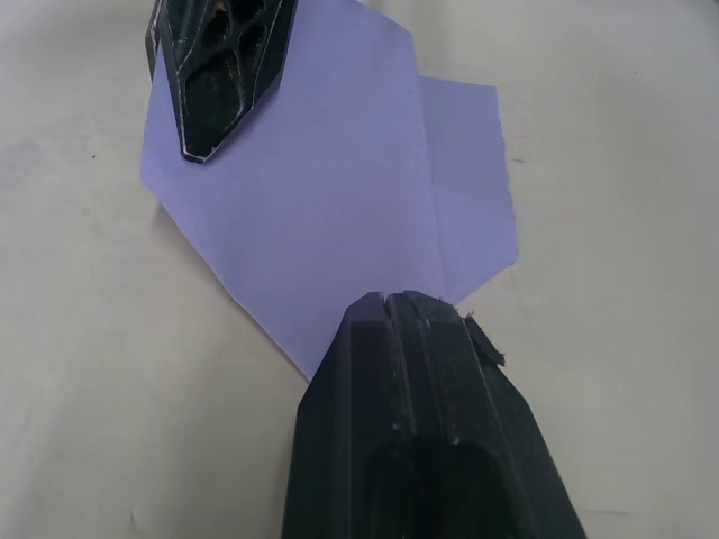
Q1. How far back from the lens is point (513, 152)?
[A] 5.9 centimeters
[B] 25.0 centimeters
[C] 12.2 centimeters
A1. C

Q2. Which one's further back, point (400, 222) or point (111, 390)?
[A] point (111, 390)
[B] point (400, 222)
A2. B

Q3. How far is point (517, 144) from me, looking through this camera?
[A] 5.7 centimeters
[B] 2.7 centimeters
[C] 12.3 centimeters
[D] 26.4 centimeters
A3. C

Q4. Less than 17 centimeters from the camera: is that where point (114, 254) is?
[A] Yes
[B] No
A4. A

